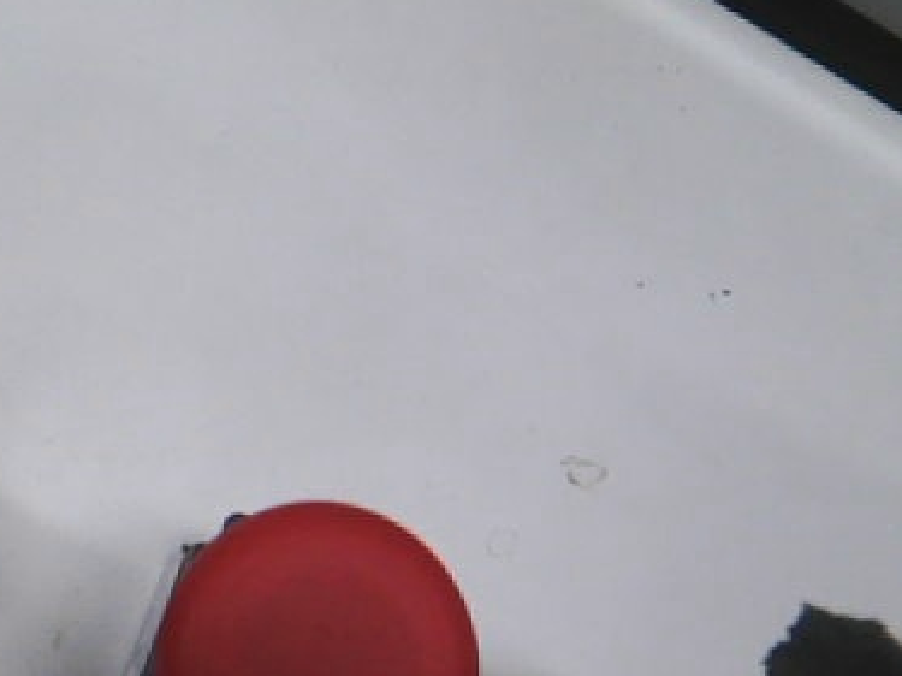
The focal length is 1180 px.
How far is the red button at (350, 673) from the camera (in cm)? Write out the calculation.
Physical span ≈ 3.8 cm
Edges: (157, 673), (477, 673)
Span in the image = 477 - 157 = 320 px
Depth = focal length × physical span / span in the image = 1180 × 3.8 / 320 = 14.0 cm
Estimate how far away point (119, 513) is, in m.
0.208
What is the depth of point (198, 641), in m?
0.133
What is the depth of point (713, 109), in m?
0.263
